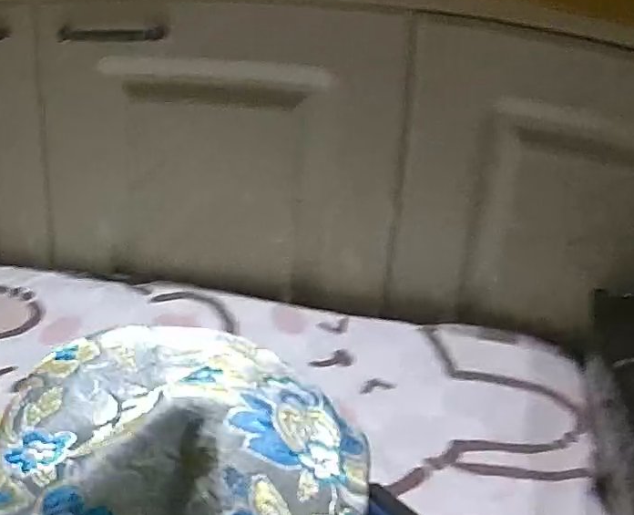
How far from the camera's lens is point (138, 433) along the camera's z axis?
0.115 metres

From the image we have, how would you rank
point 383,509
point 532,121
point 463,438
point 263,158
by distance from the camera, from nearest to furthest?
point 383,509 < point 463,438 < point 532,121 < point 263,158

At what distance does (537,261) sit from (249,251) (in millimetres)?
271

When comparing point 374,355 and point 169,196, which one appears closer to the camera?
point 374,355

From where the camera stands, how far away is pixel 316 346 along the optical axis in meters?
0.580

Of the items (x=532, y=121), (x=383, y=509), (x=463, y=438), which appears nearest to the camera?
(x=383, y=509)

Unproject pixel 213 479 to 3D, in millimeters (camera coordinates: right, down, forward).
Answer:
(-18, 39, 114)

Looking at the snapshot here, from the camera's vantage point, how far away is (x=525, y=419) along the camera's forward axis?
520 mm

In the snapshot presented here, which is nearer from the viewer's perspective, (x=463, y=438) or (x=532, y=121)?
(x=463, y=438)

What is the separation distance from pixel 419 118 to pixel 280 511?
1.623ft

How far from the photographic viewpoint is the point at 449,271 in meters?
0.622

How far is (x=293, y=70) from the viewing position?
1.870 ft

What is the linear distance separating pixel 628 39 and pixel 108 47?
0.451 metres

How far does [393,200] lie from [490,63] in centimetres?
15.1

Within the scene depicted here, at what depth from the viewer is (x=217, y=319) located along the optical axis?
0.603m

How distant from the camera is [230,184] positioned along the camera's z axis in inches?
24.51

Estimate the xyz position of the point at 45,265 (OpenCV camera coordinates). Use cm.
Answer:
(-28.8, 0.5, 68.5)

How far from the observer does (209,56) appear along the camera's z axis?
575 millimetres

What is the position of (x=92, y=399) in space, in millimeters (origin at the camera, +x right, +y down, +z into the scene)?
(-42, 27, 121)

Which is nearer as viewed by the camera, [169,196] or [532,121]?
[532,121]

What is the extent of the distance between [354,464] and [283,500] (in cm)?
2.2

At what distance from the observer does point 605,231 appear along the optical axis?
0.580m

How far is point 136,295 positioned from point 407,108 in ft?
0.998
